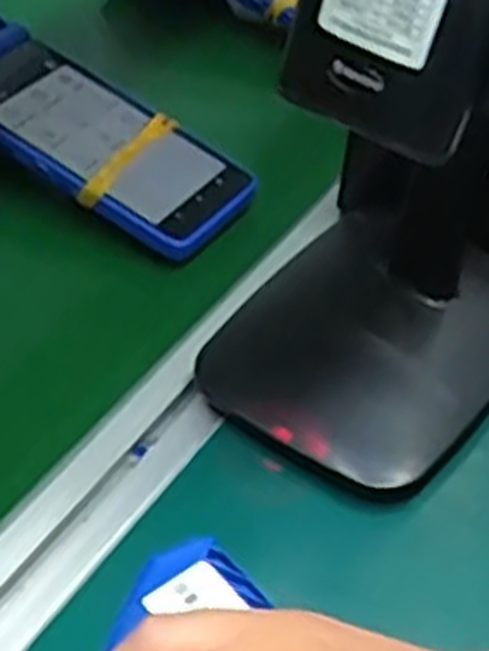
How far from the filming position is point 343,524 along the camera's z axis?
448 mm

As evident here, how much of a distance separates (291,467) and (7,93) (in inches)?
11.01

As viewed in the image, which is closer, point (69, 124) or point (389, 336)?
point (389, 336)

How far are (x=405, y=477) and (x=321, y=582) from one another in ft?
0.194

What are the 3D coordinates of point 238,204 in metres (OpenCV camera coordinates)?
(-0.003, -0.064, 0.580)

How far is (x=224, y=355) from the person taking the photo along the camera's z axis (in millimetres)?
483

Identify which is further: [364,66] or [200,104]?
[200,104]

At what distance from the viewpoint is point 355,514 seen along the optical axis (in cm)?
44.6

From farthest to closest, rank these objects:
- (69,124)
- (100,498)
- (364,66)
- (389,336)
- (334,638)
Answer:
1. (69,124)
2. (389,336)
3. (100,498)
4. (364,66)
5. (334,638)

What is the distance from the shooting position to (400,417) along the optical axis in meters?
0.470

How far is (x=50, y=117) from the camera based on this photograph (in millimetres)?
584

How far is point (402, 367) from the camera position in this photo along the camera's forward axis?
0.486 m

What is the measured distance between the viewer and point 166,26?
30.78 inches

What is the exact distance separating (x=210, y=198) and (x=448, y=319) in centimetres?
15.4

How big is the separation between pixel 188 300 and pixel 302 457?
36.0cm

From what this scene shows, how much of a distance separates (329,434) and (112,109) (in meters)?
0.235

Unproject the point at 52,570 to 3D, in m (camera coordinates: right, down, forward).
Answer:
(-0.077, 0.098, 0.415)

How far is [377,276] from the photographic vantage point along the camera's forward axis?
518mm

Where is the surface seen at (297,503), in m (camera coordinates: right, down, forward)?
(0.023, 0.077, 0.451)

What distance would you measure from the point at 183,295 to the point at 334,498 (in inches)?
14.53

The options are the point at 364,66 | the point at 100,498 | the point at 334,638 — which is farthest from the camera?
the point at 100,498

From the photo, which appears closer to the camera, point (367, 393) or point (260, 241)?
point (367, 393)

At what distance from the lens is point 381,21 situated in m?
0.333
